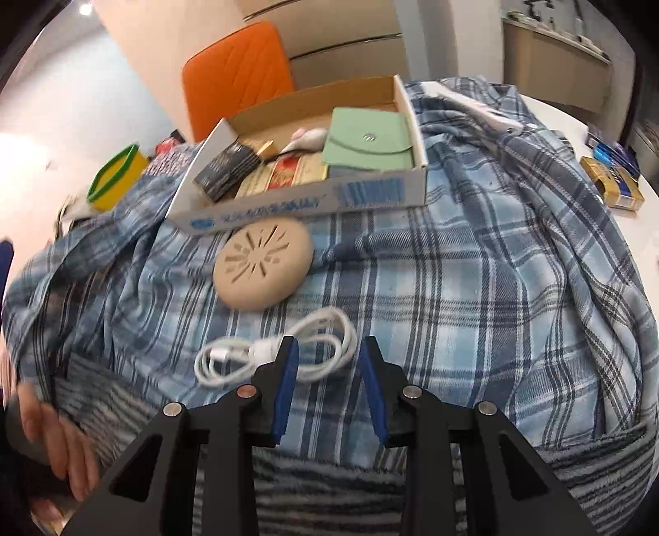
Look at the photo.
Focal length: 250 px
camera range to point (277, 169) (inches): 8.4
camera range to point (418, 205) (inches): 7.1
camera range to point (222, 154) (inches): 8.8
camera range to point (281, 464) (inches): 4.5
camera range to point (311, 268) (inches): 7.1
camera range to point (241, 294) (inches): 6.4
